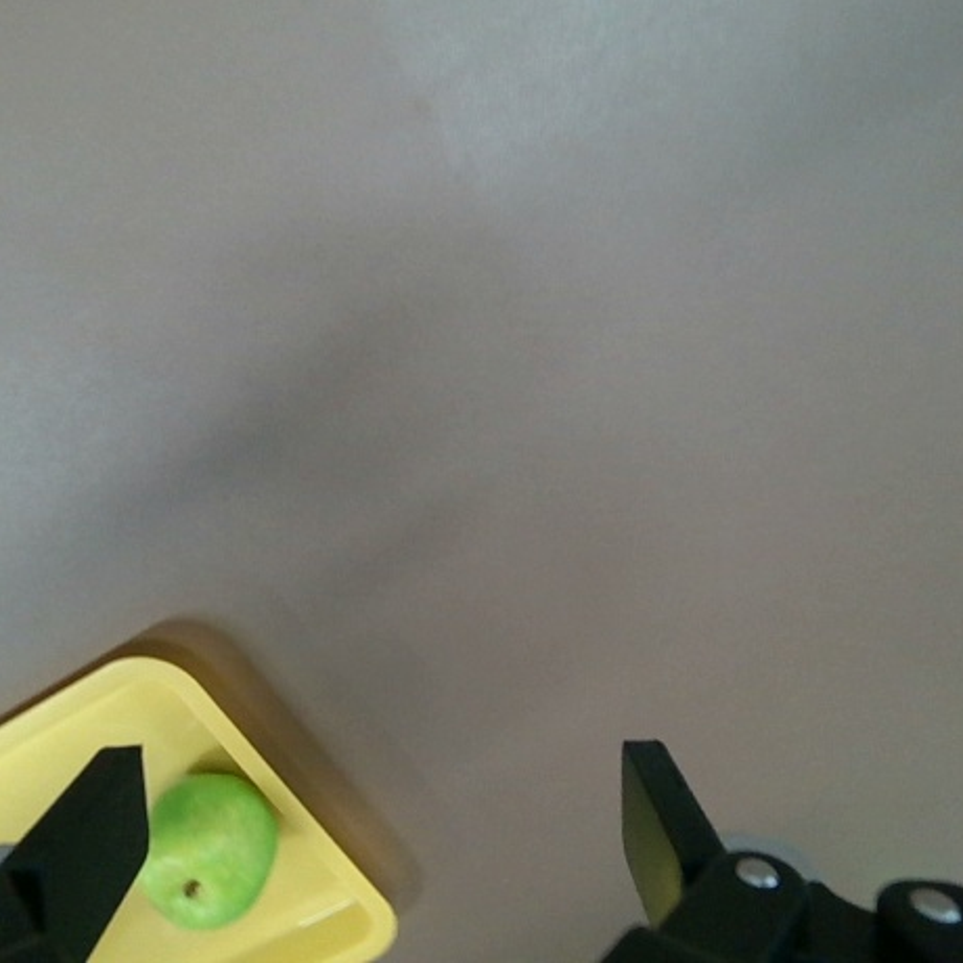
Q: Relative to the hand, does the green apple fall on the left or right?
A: left
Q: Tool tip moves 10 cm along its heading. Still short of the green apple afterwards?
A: yes
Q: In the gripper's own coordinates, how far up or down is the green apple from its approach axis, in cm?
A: down by 17.4 cm
